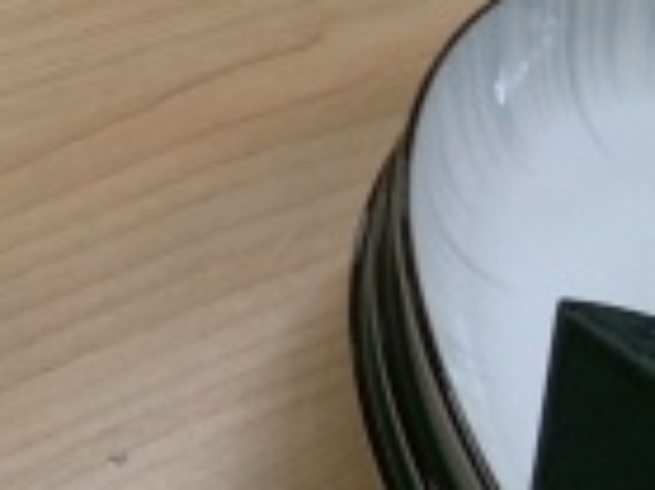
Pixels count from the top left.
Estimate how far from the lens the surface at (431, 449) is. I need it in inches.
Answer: The surface at (431, 449) sits about 5.2 in away.
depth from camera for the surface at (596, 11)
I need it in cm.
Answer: Close to 20.4 cm.
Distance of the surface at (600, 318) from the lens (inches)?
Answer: It's roughly 3.9 in from the lens.
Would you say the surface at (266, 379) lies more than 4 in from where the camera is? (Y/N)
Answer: Y
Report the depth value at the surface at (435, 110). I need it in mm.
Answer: The camera is 170 mm from the surface at (435, 110).
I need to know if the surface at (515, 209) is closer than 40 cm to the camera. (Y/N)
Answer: Y
